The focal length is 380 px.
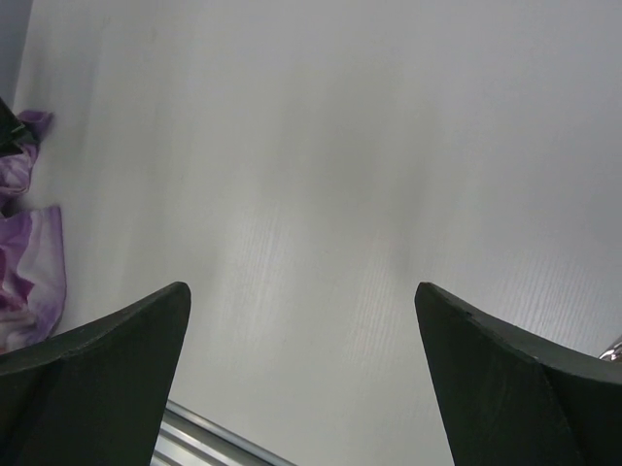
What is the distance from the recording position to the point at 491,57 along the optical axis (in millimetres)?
353

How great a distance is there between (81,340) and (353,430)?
362mm

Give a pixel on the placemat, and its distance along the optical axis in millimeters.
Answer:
(24, 263), 559 millimeters

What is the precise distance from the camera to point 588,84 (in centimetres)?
32.6

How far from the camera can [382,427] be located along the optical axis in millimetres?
378

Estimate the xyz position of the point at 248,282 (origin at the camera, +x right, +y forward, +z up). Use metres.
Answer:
(-0.071, 0.432, -0.053)

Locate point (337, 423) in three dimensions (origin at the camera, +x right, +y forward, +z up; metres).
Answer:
(0.028, 0.394, -0.195)

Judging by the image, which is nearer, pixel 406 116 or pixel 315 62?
pixel 406 116

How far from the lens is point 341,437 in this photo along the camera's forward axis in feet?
1.288

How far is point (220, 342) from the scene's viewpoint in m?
0.444

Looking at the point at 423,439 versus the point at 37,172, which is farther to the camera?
the point at 37,172

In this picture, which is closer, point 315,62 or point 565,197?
point 565,197

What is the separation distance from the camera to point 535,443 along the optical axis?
2.86 inches

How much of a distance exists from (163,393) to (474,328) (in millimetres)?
97

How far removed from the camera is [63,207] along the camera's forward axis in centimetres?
54.1

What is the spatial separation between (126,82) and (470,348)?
553mm

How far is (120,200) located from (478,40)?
45.8cm

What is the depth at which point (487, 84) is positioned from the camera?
35.4 centimetres
